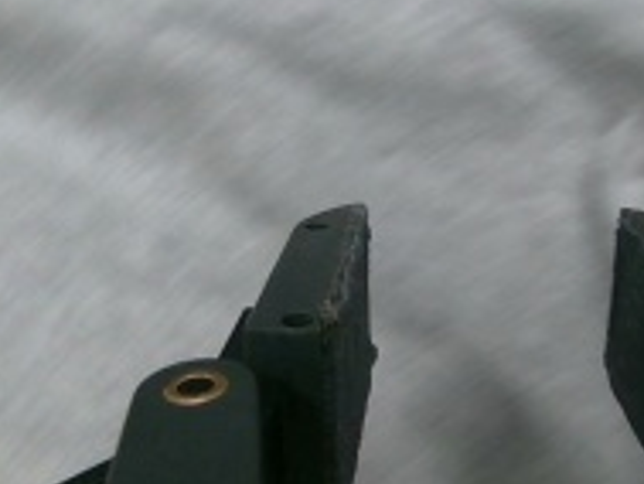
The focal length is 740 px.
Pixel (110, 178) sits 0.18 m from the camera.
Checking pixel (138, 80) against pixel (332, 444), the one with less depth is pixel (332, 444).
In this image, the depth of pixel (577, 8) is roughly 0.18 m.
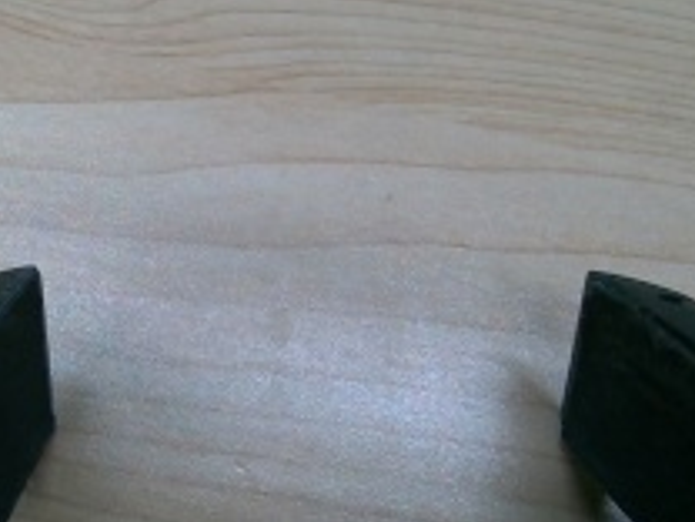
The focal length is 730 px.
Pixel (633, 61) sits 0.15 m from the camera.
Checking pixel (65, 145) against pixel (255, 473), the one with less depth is pixel (255, 473).
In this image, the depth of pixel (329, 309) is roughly 0.11 m.
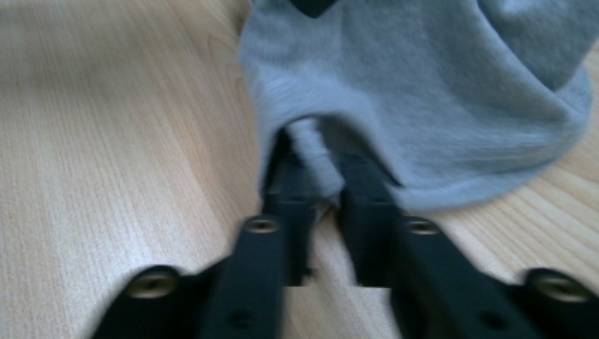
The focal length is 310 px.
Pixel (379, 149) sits 0.11 m from the camera.
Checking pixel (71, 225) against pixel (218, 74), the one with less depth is pixel (71, 225).
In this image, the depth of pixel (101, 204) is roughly 0.13 m.
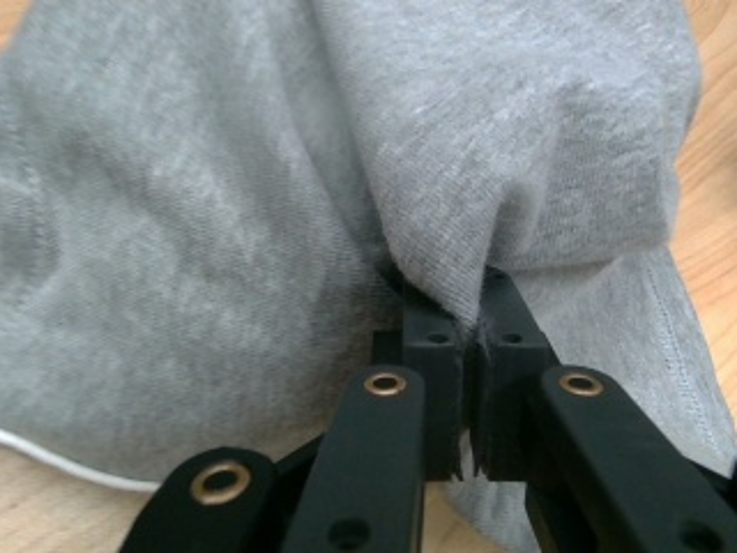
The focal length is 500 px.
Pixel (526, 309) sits 0.09 m from the camera.
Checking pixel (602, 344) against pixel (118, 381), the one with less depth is pixel (118, 381).
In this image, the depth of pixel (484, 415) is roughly 0.08 m.
